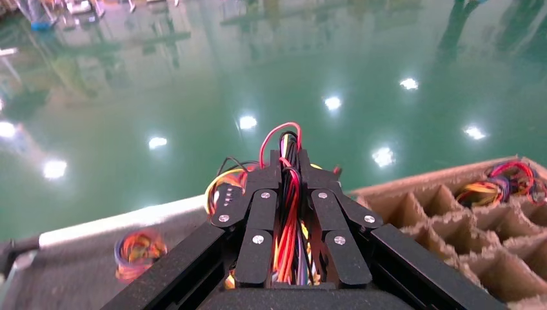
What is the depth value of the point at (449, 192) (cm)? Number only.
Answer:
57.8
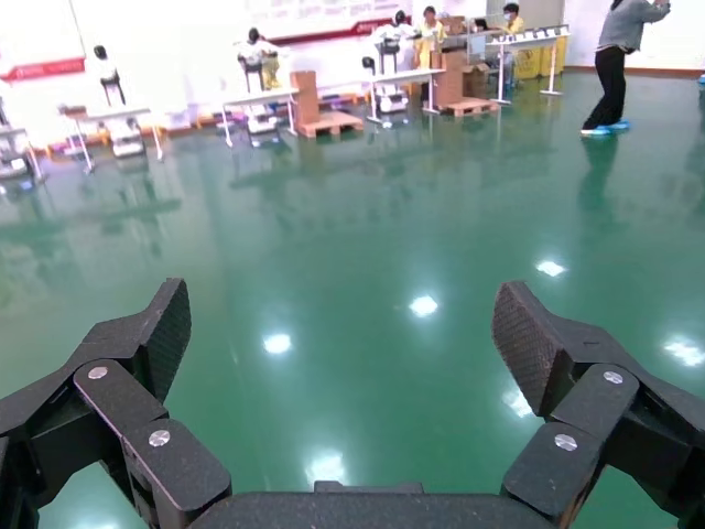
What is the depth value of the point at (133, 430) (cm)? Number only.
Answer:
8.5
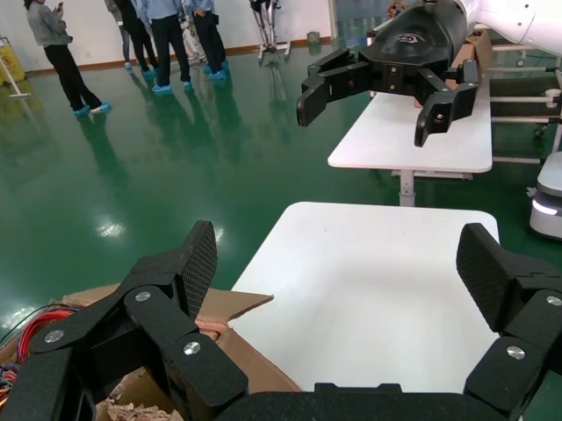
What is the depth value of the point at (100, 316) (cm)? Number only.
Answer:
10.4
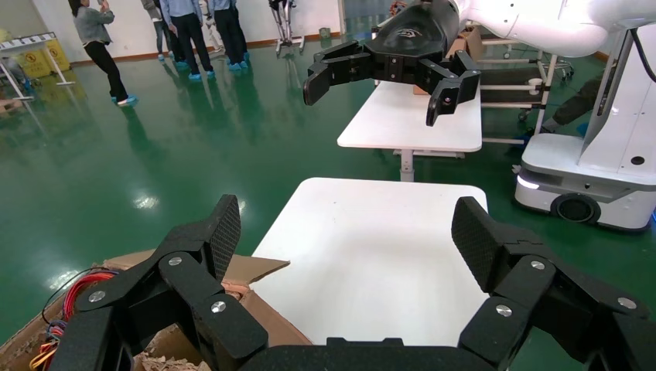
What is the depth value of the point at (383, 355) (cm)? Number only.
Answer:
6.8
